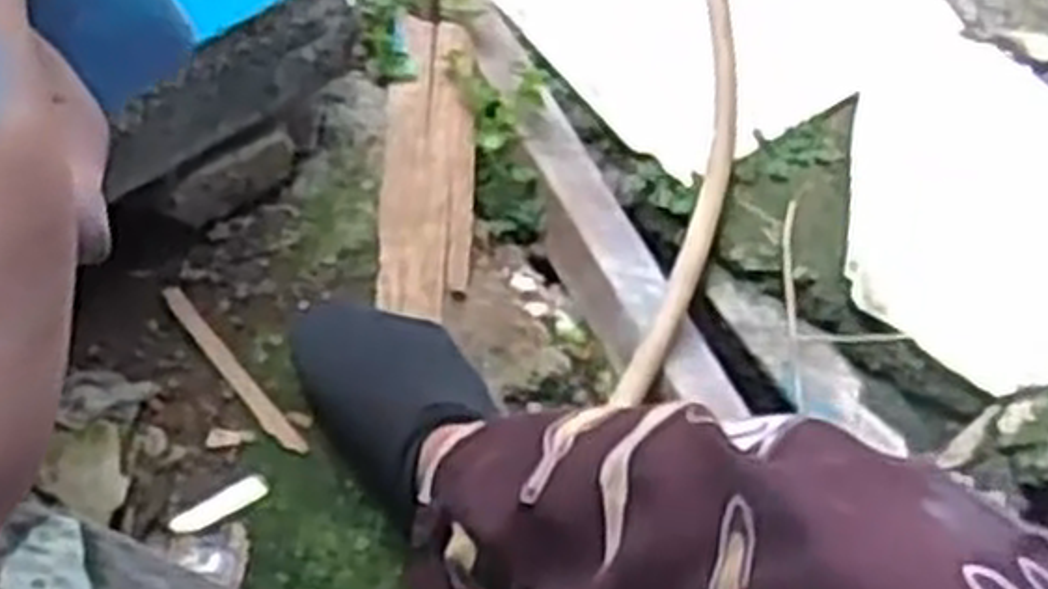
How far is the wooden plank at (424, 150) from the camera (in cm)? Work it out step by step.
Edge pixels: (432, 21), (424, 319)
Physical size ~ 20.4 cm
Size in the image = sqrt((432 - 424)**2 + (319 - 21)**2) = 298 px
Focal length ~ 1450 px
Distance = focal length * physical size / size in the image = 1450 * 20.4 / 298 = 99.3 cm
